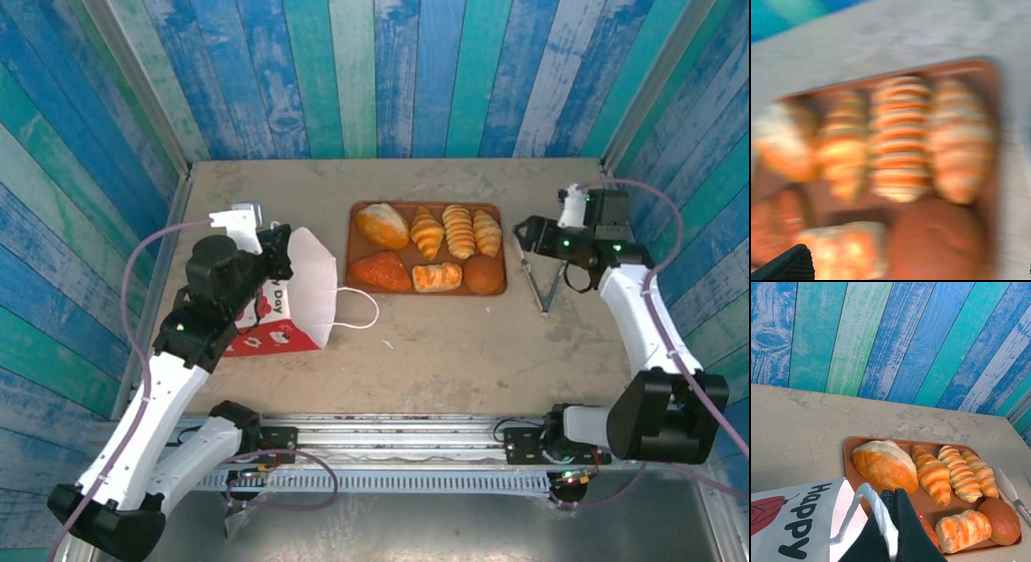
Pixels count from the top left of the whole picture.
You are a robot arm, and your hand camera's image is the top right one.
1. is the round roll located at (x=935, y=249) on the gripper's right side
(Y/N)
Y.
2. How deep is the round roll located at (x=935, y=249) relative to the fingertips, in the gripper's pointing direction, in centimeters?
Around 11 centimetres.
